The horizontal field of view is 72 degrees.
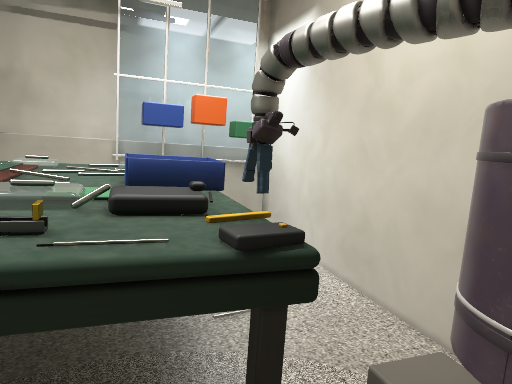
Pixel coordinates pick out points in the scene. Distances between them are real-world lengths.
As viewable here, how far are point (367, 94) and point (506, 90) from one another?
0.949 metres

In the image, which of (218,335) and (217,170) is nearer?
(217,170)

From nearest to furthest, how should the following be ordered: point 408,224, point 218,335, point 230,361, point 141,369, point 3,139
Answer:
point 141,369, point 230,361, point 218,335, point 408,224, point 3,139

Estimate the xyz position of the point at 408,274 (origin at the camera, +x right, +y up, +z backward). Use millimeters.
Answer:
(873, -472, -2031)

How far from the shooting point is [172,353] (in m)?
1.599

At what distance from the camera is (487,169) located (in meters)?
0.439

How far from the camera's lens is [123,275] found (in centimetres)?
64.5

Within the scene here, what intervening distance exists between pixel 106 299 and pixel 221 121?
2789 mm

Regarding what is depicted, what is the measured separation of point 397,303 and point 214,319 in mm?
1081

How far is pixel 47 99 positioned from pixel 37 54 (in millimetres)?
405

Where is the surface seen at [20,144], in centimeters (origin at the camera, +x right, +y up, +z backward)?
(-208.3, 42.0, -313.8)

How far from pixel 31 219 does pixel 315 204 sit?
244.0 centimetres

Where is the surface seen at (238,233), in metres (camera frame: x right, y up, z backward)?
(-0.037, -0.087, -0.746)

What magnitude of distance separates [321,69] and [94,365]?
2.585m

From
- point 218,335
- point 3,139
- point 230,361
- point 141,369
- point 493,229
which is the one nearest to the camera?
point 493,229

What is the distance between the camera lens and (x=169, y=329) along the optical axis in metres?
1.796

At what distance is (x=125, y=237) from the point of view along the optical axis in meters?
0.777

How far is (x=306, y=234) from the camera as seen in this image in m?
3.141

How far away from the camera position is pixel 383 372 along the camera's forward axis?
121.2 centimetres

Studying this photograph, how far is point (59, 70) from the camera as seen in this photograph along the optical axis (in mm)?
3361

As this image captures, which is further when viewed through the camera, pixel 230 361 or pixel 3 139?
pixel 3 139

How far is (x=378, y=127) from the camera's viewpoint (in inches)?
90.04
